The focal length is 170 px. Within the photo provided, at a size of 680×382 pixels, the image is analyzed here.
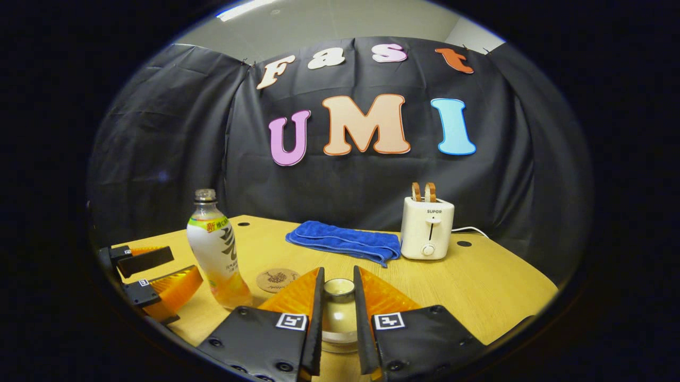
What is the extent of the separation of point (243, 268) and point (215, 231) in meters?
0.238

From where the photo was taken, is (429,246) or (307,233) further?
(307,233)

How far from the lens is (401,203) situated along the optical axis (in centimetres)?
68.8

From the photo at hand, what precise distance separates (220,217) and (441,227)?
43.9cm

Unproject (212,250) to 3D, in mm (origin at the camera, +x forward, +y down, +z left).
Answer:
(139, 69, 144)

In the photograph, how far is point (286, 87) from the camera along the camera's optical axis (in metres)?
0.832

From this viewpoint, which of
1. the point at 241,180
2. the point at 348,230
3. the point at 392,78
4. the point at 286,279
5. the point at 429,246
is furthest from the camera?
the point at 241,180

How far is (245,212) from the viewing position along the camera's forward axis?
3.027ft

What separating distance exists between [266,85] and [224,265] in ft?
4.306

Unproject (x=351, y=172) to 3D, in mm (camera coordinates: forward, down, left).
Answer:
(741, -121, -46)

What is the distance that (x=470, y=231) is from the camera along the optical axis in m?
0.551

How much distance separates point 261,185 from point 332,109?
606 mm

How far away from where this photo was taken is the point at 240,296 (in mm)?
165

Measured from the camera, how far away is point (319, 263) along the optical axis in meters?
0.383

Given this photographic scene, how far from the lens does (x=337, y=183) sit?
76.4cm

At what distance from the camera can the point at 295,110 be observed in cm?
80.4

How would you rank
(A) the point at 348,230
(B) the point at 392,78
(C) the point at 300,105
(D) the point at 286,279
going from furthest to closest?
(C) the point at 300,105 → (B) the point at 392,78 → (A) the point at 348,230 → (D) the point at 286,279

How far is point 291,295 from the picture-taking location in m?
0.090

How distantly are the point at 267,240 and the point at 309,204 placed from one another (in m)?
0.338

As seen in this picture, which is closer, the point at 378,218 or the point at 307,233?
the point at 307,233

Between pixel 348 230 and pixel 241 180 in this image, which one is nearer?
pixel 348 230

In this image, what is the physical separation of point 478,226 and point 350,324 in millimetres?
729

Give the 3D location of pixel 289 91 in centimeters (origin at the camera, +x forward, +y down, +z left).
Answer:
(82.0, -73.0, 31.5)
